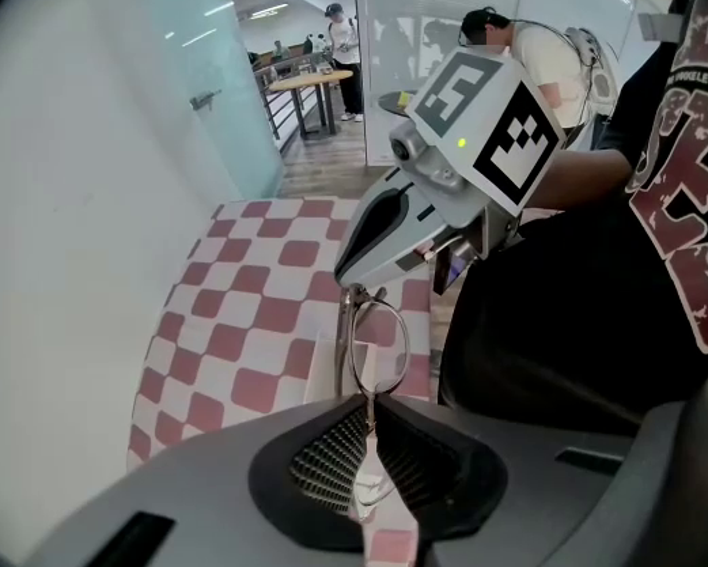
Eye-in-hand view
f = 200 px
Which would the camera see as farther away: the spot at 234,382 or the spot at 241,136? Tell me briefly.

The spot at 241,136 is deeper.

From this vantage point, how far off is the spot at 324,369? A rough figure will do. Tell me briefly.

It's roughly 27cm from the lens.

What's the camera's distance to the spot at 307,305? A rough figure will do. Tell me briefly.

About 37cm from the camera.

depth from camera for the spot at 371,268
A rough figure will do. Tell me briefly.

Its depth is about 12cm.

